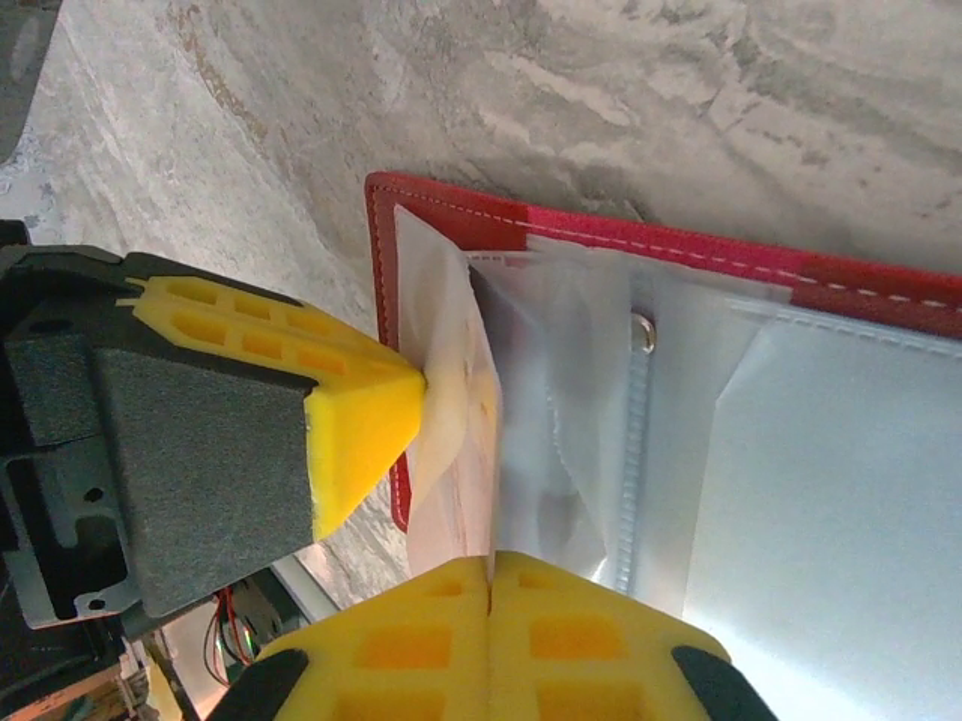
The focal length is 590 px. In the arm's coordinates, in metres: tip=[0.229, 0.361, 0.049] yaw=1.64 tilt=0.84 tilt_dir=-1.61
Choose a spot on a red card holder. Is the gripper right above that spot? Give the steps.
Red card holder: at (910, 299)
Where the gripper would land: (600, 510)
Gap right in the image ≈ 0.039 m
Gap up in the image ≈ 0.048 m
Image right, in the arm's axes = (cos(yaw), sin(yaw)) = (cos(1.64), sin(1.64)) = (-0.069, 0.998)
Image up, in the arm's axes = (-sin(yaw), cos(yaw)) = (-0.998, -0.069)
Move = gap right × image right + gap up × image up = 0.039 × (-0.069, 0.998) + 0.048 × (-0.998, -0.069) = (-0.051, 0.036) m
Target = tip + move = (0.229, 0.361) + (-0.051, 0.036) = (0.178, 0.397) m
Length of the move = √((-0.051)² + 0.036²) = 0.062 m
Lined up (within 0.02 m)? 0.062 ≥ 0.02, so no
